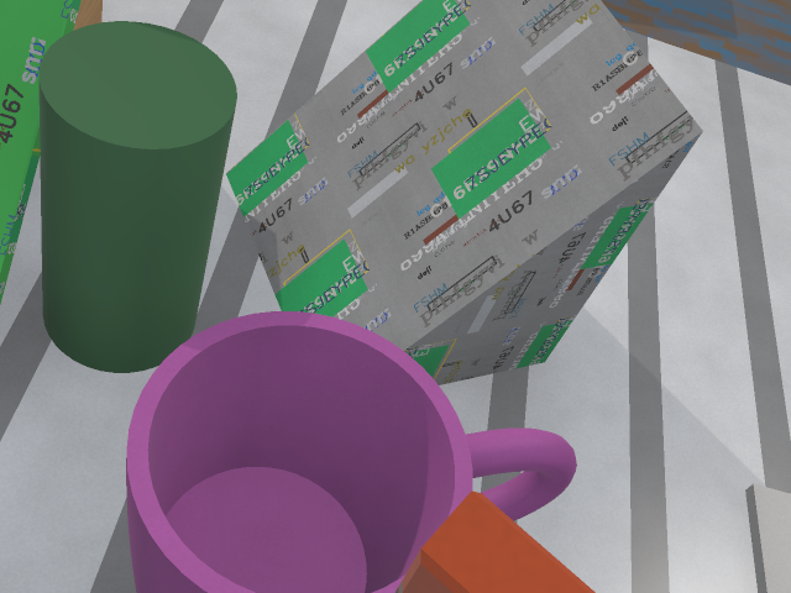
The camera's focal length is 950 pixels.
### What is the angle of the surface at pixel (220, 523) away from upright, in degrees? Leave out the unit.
90

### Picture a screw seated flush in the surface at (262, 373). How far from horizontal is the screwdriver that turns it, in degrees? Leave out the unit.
4

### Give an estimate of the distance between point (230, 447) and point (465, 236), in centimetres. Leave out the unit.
8.5

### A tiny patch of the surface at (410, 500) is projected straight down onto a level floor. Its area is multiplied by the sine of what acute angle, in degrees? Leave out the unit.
5

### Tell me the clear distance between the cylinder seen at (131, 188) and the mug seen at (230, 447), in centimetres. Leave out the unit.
3.2

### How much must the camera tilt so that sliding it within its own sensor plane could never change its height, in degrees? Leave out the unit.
42

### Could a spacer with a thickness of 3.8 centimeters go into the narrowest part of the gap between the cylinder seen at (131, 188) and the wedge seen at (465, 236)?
no

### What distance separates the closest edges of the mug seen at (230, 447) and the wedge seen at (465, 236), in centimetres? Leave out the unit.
2.3

